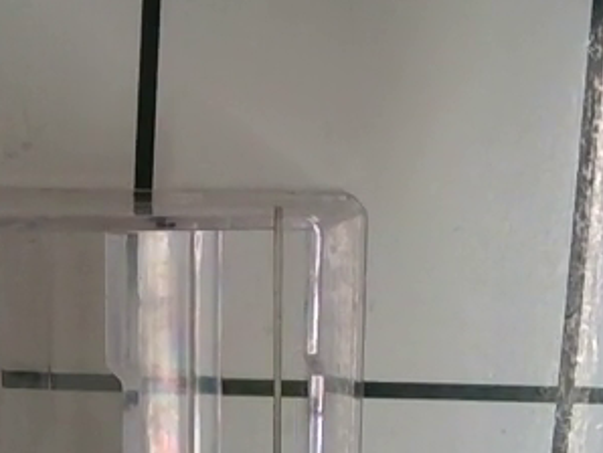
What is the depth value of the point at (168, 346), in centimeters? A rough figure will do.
17 cm
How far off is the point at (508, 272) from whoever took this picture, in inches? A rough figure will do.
7 in
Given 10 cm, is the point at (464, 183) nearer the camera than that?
no
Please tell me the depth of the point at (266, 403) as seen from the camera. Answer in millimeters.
179 mm
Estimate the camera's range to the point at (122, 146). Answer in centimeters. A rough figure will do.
17 cm
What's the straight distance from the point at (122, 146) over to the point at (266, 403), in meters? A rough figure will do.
0.07 m
